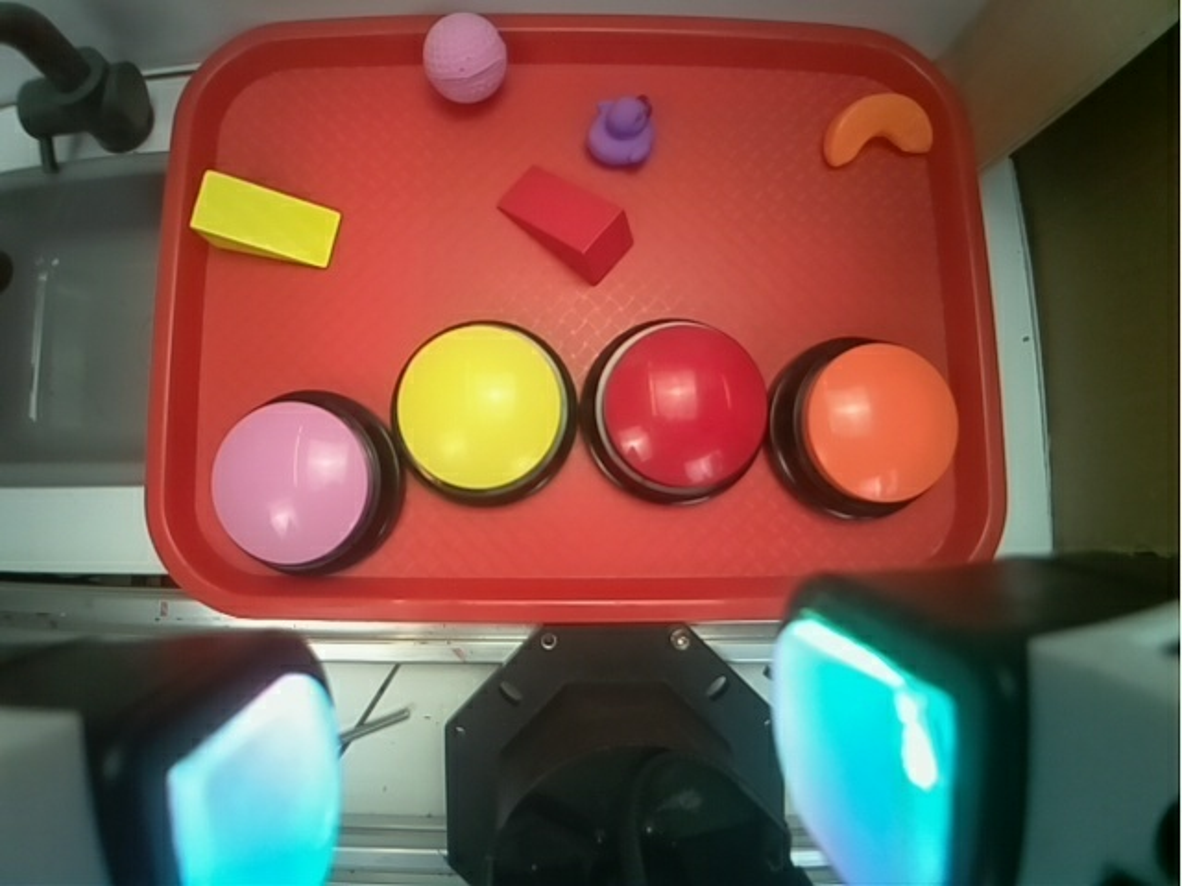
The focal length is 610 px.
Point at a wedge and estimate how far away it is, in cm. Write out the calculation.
Position in the image: (265, 218)
Edge pixels: (196, 203), (335, 242)
Size in pixels = sqrt((335 - 196)^2 + (242 - 203)^2) = 144 px
Actual size ≈ 6.6 cm
Depth = focal length * actual size / size in pixels = 610 * 6.6 / 144 = 28.0 cm
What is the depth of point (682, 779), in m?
0.205
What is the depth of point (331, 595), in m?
0.277
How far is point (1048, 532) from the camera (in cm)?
30.0
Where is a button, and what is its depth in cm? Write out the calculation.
Position in the image: (482, 408)
Edge pixels: (424, 476), (543, 345)
Size in pixels = sqrt((543 - 424)^2 + (476 - 345)^2) = 177 px
Actual size ≈ 7.7 cm
Depth = focal length * actual size / size in pixels = 610 * 7.7 / 177 = 26.5 cm
